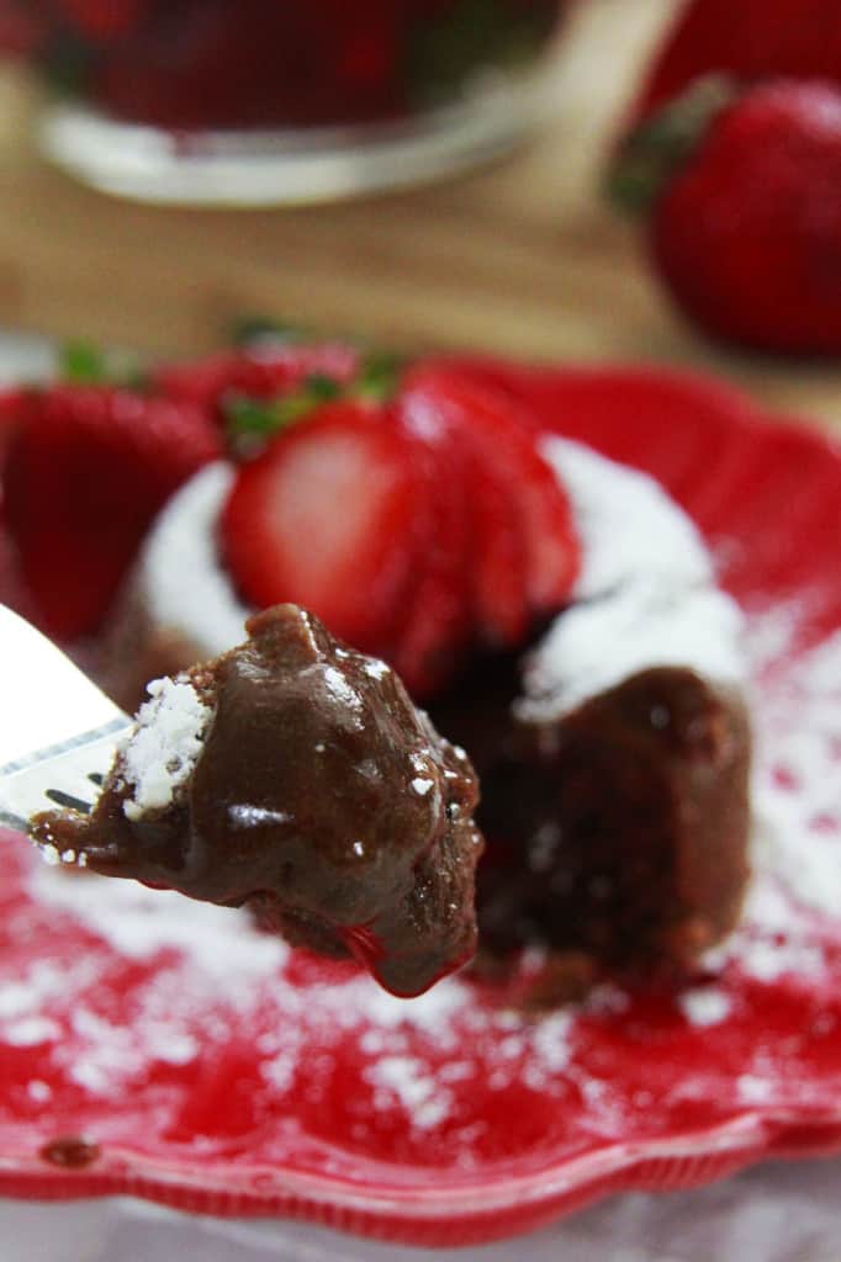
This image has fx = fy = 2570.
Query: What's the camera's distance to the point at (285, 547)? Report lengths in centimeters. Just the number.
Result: 29.9
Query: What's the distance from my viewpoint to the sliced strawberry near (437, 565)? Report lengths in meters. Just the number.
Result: 0.302
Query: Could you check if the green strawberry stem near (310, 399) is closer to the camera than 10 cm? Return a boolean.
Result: false
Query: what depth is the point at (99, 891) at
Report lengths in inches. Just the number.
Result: 11.7
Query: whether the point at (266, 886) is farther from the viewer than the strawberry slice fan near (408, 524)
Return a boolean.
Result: false
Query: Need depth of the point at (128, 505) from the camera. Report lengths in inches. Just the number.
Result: 13.4
